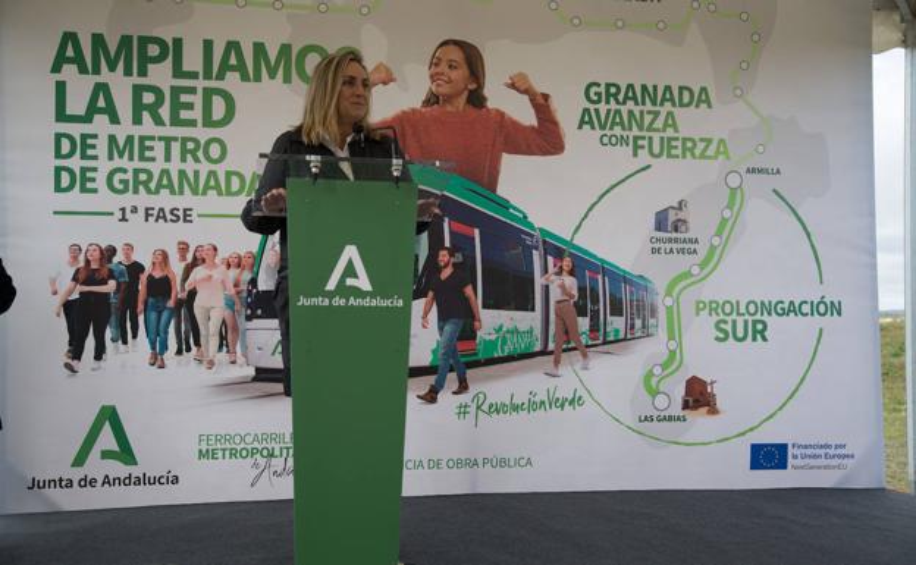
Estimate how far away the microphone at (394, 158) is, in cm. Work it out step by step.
Edge pixels: (386, 127), (400, 180)
True span parallel to the image plane: about 14.7 cm
Span in the image = sqrt((400 - 386)^2 + (180 - 127)^2) = 55 px
Focal length: about 790 px
Distance from the camera = focal length * true span / span in the image = 790 * 14.7 / 55 = 211.1 cm
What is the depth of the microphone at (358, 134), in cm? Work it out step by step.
Edge pixels: (358, 122), (358, 146)
True span parallel to the image plane: about 8.4 cm
Span in the image = 146 - 122 = 24 px
Distance from the camera = focal length * true span / span in the image = 790 * 8.4 / 24 = 276.5 cm
